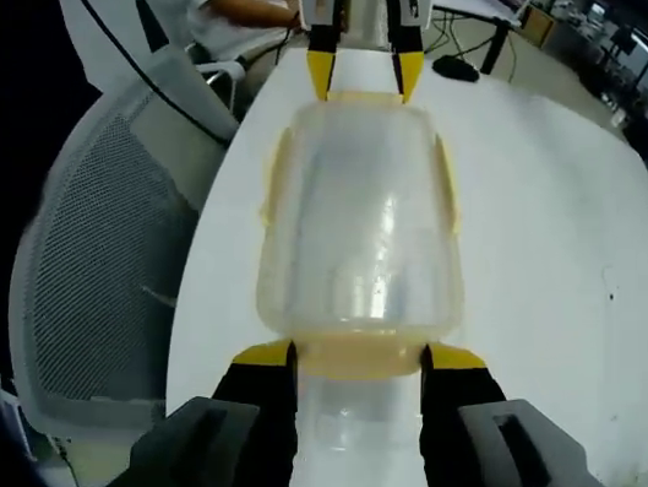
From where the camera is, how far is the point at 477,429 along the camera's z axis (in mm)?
43

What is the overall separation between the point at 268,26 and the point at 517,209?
33.55 inches

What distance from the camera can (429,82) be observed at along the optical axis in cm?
37.2

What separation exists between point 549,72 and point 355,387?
3845 mm

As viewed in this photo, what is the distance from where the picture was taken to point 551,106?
14.49 inches

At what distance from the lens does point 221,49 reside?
62.7 cm

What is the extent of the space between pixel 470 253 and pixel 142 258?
0.365 m

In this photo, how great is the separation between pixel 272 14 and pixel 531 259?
0.913 metres

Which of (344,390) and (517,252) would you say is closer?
(344,390)

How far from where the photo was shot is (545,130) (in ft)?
1.077

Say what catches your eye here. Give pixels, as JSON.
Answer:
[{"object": "mesh chair", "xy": [113, 250]}, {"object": "container", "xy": [360, 220]}]

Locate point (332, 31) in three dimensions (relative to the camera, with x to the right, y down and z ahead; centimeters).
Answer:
(0.1, -15.9, 14.7)

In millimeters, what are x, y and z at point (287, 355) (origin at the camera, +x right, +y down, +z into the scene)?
(-16, 45, 97)

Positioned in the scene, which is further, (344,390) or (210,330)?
(210,330)

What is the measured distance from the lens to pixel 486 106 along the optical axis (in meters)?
0.347

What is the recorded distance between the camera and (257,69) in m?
0.605

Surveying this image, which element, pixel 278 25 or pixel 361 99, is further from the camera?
pixel 278 25

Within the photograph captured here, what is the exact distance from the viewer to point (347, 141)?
186mm
